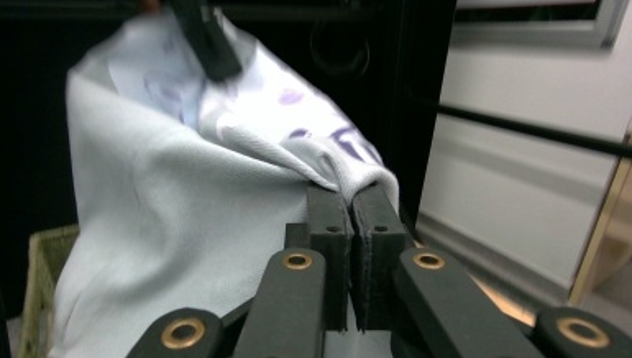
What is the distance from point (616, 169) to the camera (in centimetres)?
120.4

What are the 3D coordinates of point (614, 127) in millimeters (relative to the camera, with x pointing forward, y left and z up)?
(1165, -966, 167)

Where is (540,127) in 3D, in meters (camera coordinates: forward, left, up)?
(1.067, -0.668, 0.154)

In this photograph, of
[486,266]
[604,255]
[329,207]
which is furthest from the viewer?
[486,266]

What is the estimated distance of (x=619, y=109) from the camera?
114.8cm

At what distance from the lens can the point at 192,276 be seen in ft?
0.424

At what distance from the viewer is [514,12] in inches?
52.64

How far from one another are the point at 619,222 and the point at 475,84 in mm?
710

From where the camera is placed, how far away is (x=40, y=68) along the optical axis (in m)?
0.924

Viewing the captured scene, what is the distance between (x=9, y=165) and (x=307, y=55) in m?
1.056

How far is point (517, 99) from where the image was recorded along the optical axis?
1.369 m

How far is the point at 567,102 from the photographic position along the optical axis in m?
1.248

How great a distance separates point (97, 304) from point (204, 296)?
42mm

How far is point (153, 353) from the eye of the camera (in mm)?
51

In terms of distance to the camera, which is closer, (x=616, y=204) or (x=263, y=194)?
(x=263, y=194)

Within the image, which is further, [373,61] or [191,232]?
[373,61]

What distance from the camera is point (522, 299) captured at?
154.1 centimetres

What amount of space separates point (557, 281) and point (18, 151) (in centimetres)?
190.8

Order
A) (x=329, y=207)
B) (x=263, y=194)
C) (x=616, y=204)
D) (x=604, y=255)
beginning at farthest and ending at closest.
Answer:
(x=604, y=255), (x=616, y=204), (x=263, y=194), (x=329, y=207)

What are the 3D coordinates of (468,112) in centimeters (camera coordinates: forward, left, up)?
(125.8, -53.4, 23.3)

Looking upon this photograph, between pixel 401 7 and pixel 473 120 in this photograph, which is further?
pixel 401 7

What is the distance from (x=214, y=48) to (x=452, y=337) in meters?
0.195

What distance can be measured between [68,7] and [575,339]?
1051mm
